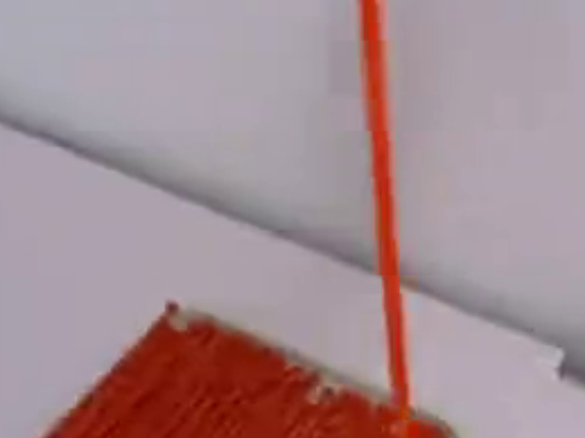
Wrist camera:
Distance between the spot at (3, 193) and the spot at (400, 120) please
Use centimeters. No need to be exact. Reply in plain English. I'd say 38 centimetres.
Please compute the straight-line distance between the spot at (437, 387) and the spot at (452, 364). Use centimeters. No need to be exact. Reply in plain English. Estimated: 3 centimetres.
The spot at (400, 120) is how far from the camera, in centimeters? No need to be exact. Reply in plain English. Its depth is about 69 centimetres.
